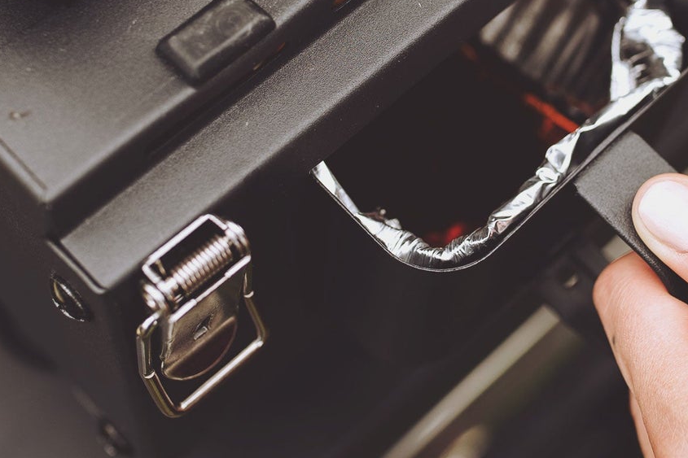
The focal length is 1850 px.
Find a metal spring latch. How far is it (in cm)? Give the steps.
Pixel: (196, 311)
Edge pixels: (173, 417), (216, 217)
Apparent span = √((216 - 173)² + (417 - 217)²) = 205 px
True span ≈ 5.2 cm
Depth = focal length × true span / apparent span = 1850 × 5.2 / 205 = 46.9 cm
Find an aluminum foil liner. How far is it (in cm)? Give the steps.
Pixel: (626, 98)
Edge pixels: (400, 259), (668, 16)
Apparent span = √((668 - 400)² + (259 - 16)²) = 362 px
True span ≈ 10.1 cm
Depth = focal length × true span / apparent span = 1850 × 10.1 / 362 = 51.6 cm
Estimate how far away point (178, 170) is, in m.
0.468
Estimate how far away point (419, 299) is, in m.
0.508
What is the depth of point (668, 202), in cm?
49.3
